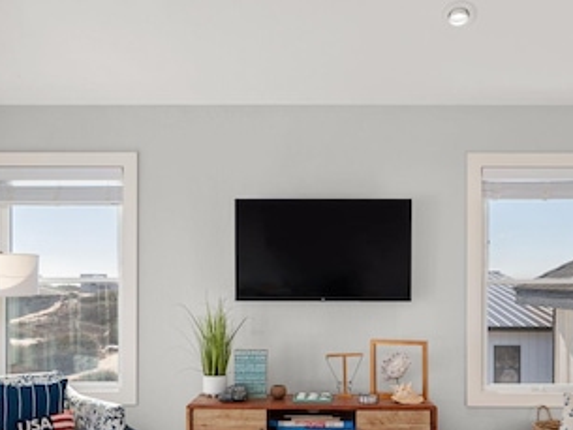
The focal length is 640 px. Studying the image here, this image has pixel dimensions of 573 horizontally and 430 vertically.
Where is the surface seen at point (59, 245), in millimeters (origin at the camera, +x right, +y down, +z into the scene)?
(-1515, 211, 4381)

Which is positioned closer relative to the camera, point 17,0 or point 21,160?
point 17,0

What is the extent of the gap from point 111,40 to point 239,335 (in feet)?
6.32

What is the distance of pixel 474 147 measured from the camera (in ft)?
13.5

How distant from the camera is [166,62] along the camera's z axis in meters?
3.94

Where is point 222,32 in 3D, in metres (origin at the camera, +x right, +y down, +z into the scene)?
(-0.35, -1.01, 3.71)

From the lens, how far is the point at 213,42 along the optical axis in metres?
3.78

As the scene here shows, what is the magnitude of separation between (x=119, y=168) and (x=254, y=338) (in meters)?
1.42

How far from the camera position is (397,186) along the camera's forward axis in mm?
4122

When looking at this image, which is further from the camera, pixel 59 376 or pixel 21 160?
pixel 21 160

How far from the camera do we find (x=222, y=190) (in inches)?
166

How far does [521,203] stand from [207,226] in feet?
6.78

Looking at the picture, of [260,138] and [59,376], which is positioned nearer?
[59,376]

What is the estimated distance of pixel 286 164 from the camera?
4189mm

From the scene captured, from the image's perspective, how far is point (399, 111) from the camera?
4.16 m

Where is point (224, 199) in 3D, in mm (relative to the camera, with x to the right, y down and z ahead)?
(-395, -89, 4201)

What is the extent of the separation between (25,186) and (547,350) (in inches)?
143

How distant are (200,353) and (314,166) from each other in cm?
143

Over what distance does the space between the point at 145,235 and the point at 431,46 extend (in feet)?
6.95

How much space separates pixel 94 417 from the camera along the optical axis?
3331 millimetres

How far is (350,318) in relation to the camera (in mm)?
4084
